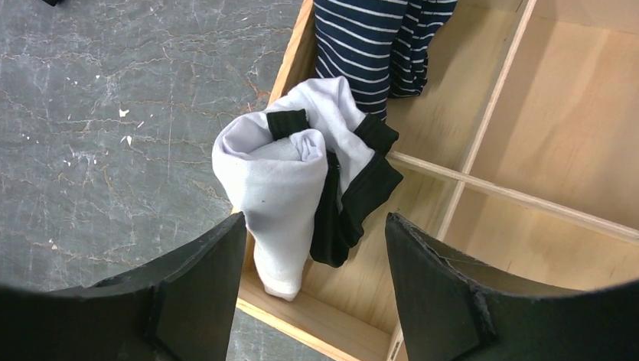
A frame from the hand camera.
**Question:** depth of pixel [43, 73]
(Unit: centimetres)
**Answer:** 31.4 centimetres from the camera.

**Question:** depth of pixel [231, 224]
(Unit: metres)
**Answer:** Roughly 0.127 metres.

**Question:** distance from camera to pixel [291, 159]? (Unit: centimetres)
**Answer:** Roughly 15.0 centimetres from the viewpoint.

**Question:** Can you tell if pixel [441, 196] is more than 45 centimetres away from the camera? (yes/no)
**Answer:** No.

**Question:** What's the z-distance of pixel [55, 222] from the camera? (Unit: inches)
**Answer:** Approximately 12.0 inches.

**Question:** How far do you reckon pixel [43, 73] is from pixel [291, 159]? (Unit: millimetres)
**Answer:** About 315 millimetres apart.

